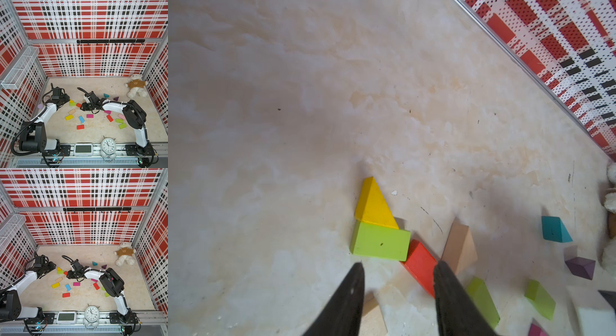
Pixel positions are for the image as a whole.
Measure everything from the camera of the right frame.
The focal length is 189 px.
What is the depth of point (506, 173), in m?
0.32
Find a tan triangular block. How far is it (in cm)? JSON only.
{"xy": [460, 250], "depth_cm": 22.8}
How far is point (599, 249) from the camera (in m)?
0.45
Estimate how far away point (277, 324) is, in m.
0.16
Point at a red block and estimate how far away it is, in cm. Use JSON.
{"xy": [419, 266], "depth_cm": 20.9}
